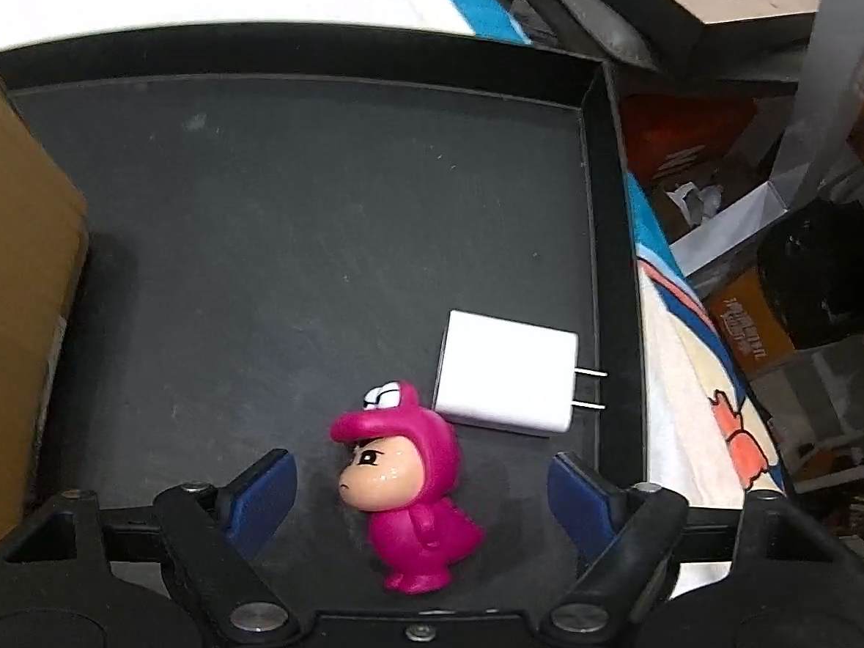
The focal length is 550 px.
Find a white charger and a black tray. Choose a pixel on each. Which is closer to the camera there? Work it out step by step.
White charger: at (505, 384), depth ≈ 18.4 cm
Black tray: at (289, 256), depth ≈ 21.4 cm
Depths: 18.4 < 21.4
Closer to the camera: white charger
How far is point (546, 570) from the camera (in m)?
0.18
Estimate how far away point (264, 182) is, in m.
0.23
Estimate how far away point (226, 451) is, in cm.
18.6
